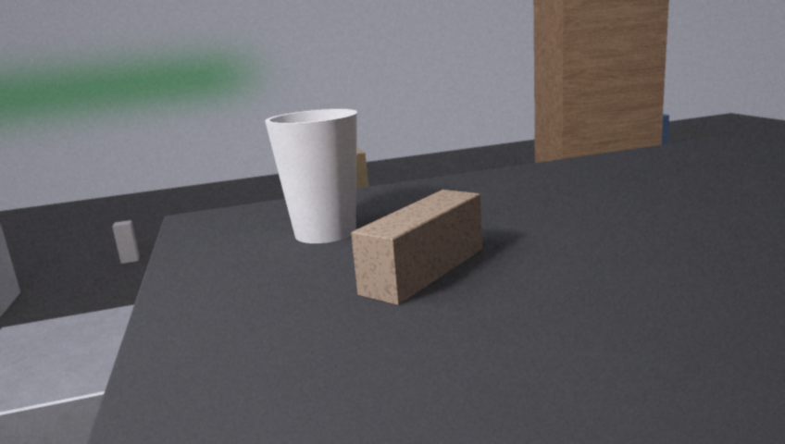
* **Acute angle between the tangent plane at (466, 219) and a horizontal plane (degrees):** 90°
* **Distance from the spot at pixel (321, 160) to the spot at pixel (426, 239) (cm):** 12.1 centimetres
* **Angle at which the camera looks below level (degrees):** 18°
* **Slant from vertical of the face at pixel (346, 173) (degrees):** 6°
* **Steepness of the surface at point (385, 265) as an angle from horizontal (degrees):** 90°
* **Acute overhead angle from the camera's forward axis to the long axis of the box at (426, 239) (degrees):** 38°
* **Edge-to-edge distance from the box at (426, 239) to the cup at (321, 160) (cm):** 7.5 centimetres
